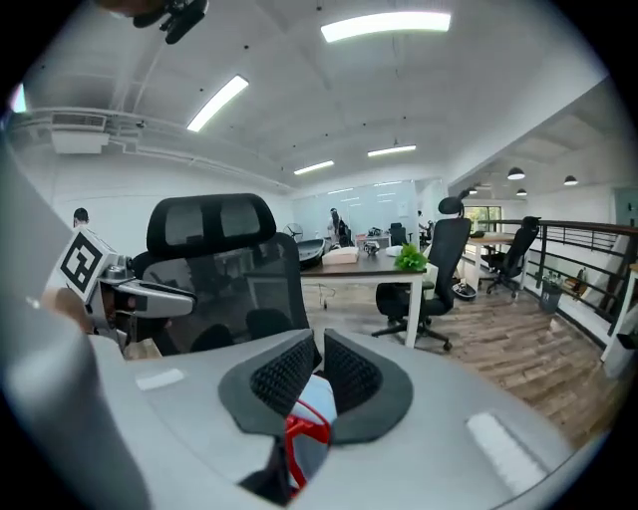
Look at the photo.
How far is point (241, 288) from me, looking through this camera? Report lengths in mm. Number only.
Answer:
419
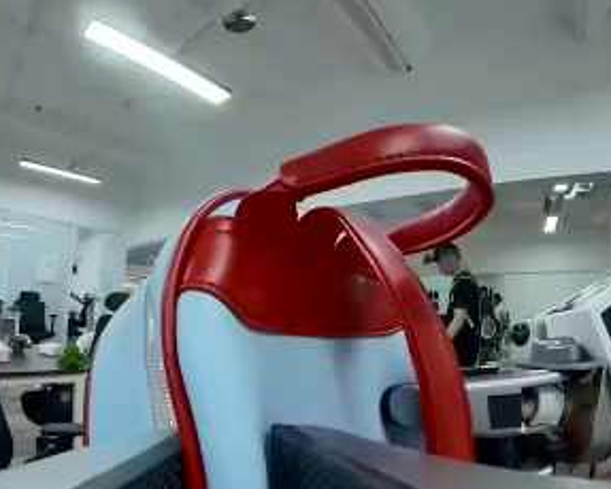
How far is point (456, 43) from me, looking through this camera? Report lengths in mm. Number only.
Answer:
2770
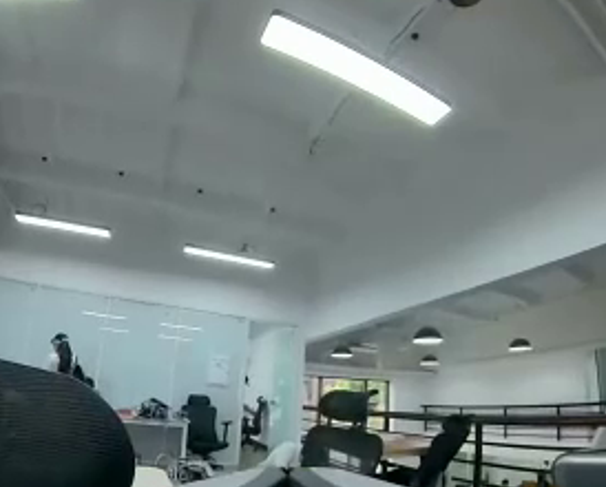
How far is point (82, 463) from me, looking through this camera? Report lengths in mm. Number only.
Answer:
261
